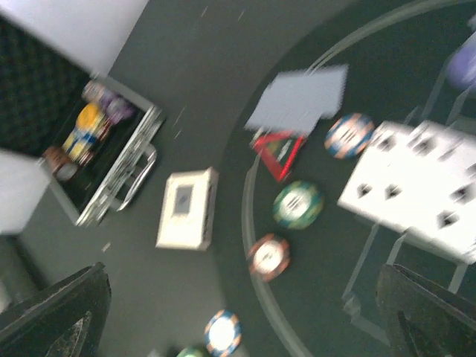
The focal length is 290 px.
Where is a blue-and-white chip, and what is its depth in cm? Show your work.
Position in the image: (349, 135)
Opposite edges: (331, 154), (368, 116)
Apparent size = sqrt((368 - 331)^2 + (154 - 116)^2) = 53 px
Real size ≈ 5.2 cm
Depth = focal length * real size / apparent size = 290 * 5.2 / 53 = 28.5 cm
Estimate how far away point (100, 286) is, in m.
0.090
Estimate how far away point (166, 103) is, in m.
0.464
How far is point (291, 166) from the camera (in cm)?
31.6
